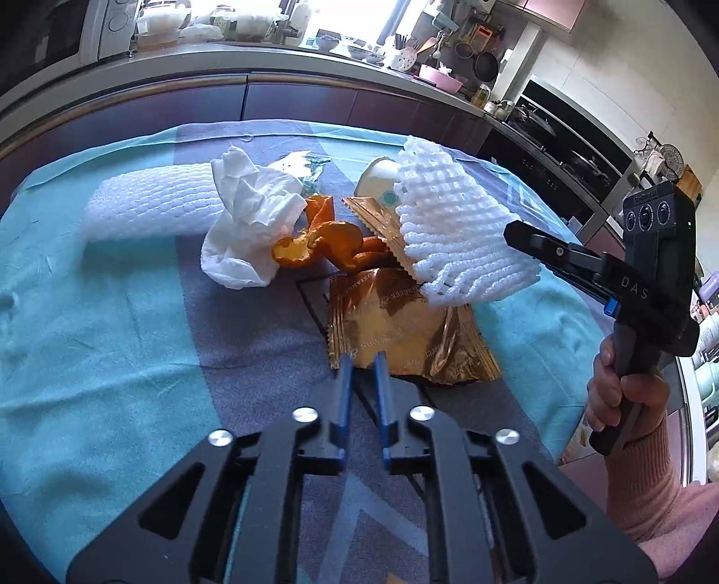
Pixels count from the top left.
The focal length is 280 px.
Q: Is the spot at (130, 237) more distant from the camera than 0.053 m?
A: Yes.
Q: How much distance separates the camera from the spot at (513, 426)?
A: Approx. 14.0 cm.
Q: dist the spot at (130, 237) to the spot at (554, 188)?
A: Approx. 156.7 cm.
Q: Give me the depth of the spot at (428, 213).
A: Approx. 14.8 cm.
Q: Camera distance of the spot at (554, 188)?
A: Approx. 109.0 cm.
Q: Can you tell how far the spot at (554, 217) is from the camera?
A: Approx. 47.5 cm.
